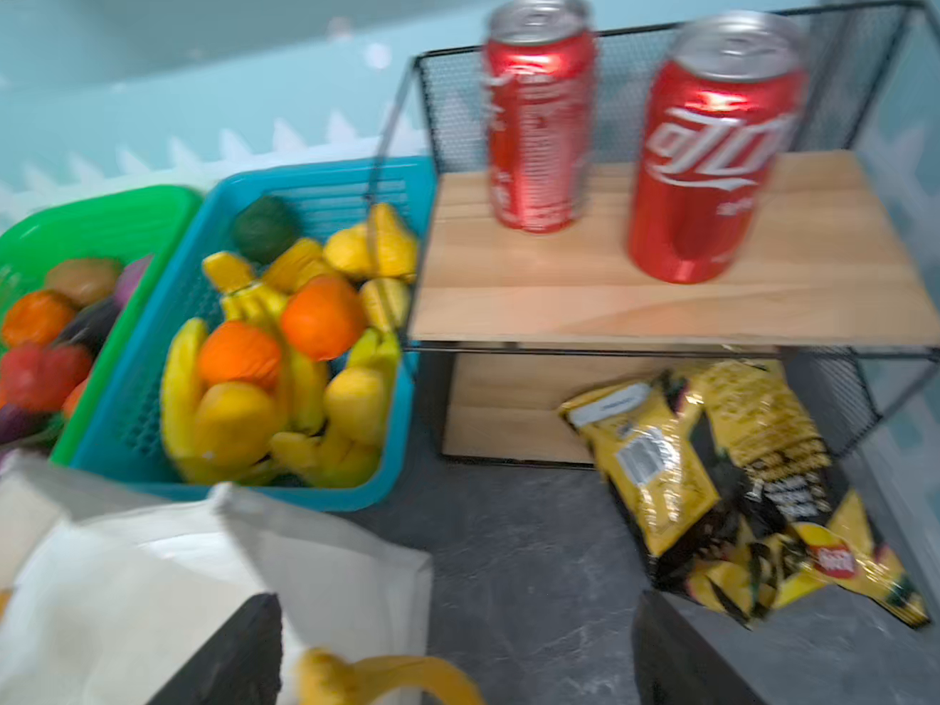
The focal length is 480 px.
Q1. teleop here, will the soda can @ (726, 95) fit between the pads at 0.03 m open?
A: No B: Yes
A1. A: No

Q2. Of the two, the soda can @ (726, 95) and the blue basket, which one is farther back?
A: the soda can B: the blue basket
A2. B: the blue basket

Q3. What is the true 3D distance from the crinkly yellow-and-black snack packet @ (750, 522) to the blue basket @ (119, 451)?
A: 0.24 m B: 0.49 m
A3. B: 0.49 m

